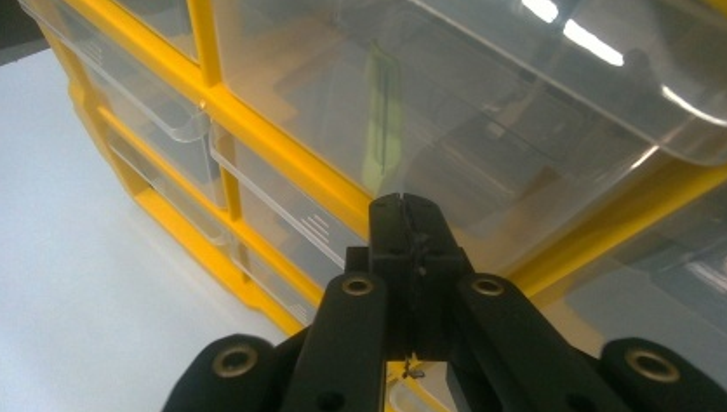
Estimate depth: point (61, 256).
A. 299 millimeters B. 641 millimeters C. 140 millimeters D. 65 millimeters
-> A
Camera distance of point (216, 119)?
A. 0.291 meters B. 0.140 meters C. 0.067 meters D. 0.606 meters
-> B
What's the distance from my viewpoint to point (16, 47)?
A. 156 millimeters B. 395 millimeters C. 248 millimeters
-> B
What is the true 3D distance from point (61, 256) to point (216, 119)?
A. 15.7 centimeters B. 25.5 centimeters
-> B
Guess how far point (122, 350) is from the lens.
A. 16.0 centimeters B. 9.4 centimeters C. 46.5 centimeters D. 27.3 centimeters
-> D
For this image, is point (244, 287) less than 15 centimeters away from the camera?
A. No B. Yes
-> A
